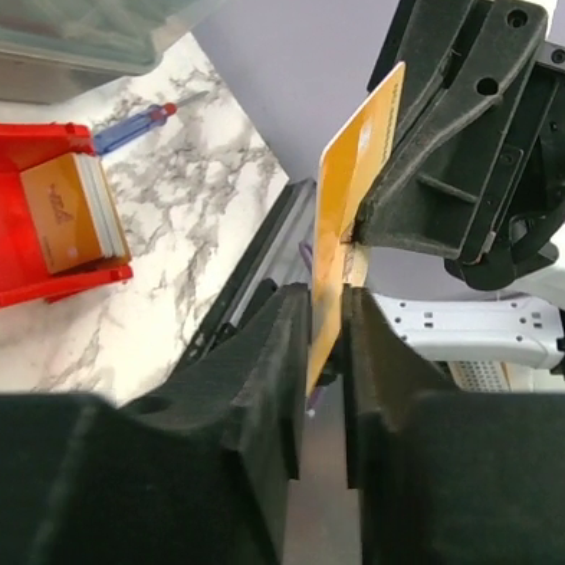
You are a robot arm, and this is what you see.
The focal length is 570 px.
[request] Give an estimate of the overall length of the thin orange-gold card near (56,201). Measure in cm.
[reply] close to 8.4 cm
